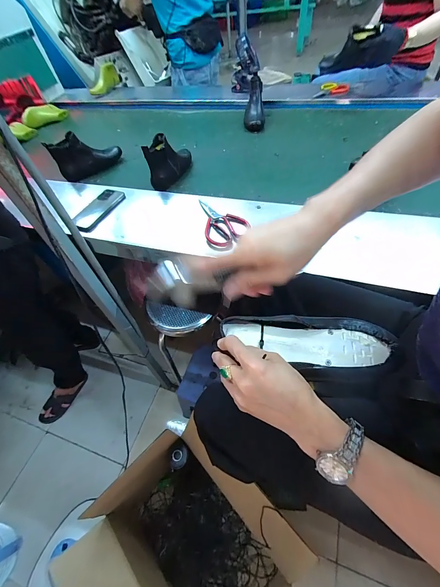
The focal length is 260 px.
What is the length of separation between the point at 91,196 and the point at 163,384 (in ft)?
2.772

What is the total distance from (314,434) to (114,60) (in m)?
2.325

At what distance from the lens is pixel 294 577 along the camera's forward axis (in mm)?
645

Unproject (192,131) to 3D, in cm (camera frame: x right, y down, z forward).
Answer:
(-11.7, -69.9, 110.3)

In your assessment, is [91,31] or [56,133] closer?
[56,133]

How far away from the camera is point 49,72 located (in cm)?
146.2

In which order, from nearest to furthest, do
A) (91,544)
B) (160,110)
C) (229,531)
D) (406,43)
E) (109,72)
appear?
(91,544) < (229,531) < (406,43) < (160,110) < (109,72)

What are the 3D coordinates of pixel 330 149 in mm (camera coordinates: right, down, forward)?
(378, -490, 872)

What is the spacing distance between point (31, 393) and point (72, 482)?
474 millimetres

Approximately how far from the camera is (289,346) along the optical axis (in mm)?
316

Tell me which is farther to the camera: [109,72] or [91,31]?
[91,31]

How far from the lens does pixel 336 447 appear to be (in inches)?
9.13

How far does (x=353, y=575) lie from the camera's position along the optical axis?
79.8cm

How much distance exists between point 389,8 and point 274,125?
64.9 centimetres

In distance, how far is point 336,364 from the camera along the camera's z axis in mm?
292

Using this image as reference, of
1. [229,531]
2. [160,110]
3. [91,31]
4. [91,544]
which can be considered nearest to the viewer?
[91,544]

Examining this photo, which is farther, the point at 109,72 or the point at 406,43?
the point at 109,72

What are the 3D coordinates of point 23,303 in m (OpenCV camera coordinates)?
(-0.678, 0.033, 0.881)

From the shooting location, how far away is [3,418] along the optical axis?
1.165 metres

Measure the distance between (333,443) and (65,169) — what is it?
107.8cm

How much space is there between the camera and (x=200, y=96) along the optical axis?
126.7 centimetres

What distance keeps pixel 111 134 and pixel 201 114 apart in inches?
24.27

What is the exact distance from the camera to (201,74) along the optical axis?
1.575 m
